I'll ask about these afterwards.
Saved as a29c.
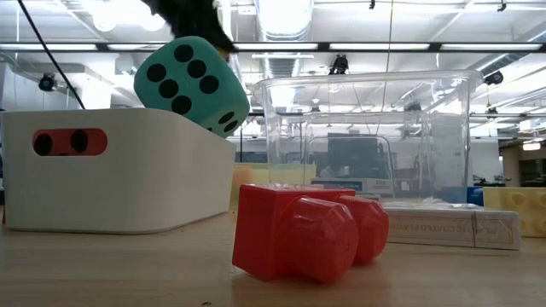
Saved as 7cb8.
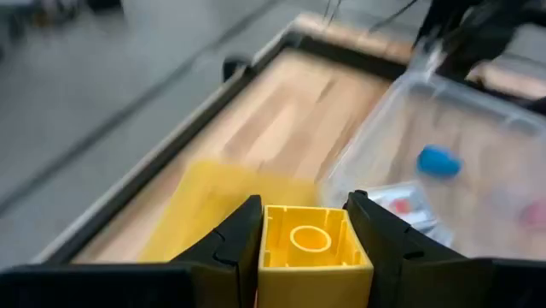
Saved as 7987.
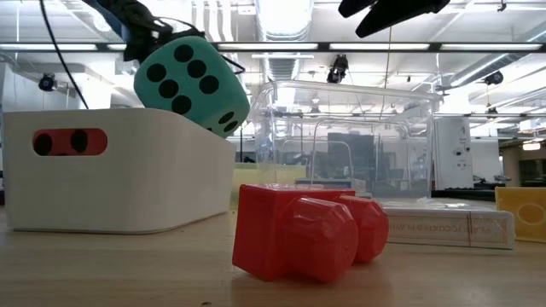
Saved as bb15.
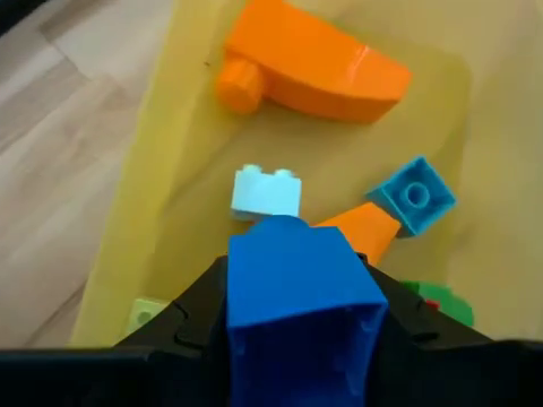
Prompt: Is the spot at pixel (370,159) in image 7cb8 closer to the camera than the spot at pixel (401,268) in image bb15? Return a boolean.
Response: False

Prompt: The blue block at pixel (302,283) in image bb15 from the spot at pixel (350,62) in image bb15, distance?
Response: ~5.9 inches

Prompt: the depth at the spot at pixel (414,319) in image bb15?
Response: ~2.7 inches

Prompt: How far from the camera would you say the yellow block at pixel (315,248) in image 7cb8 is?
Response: ~3.3 inches

